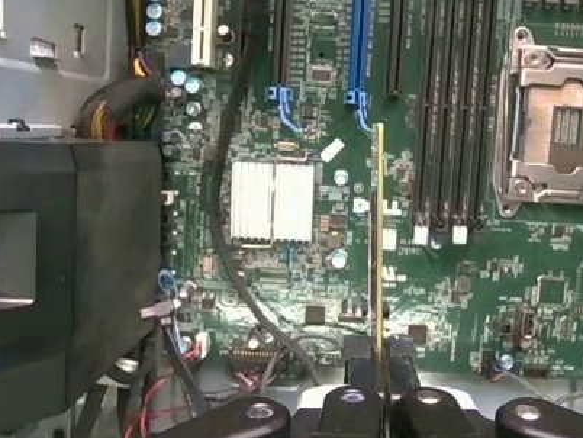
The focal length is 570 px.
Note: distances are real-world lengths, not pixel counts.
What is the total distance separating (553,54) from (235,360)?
242 mm

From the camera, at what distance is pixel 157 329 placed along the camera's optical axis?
0.311 m

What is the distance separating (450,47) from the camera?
29.3 centimetres

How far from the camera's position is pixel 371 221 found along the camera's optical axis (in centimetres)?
30.5

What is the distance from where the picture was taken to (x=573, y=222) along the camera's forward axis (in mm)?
304

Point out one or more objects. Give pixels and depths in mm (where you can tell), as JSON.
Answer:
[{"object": "open processor socket", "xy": [573, 124], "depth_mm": 293}, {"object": "black shroud", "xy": [12, 276], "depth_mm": 198}, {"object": "ram", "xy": [382, 247]}, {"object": "board", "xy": [313, 13], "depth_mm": 299}]

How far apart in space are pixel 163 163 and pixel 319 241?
9.6 centimetres

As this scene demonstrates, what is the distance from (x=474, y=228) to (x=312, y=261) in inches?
3.56

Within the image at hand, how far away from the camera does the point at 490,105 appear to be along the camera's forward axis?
297 millimetres

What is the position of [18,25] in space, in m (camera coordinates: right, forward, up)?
(-0.096, 0.205, 0.069)

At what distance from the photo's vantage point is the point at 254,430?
9.8 cm

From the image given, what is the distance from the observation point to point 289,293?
0.324 meters

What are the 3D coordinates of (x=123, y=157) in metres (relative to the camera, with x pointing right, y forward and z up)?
(-0.070, 0.246, 0.026)

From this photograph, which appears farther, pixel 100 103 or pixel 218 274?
pixel 218 274

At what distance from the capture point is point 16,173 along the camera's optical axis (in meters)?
0.189

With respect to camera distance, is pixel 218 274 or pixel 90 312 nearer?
pixel 90 312

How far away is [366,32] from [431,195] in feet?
0.307

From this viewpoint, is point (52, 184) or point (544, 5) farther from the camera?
point (544, 5)
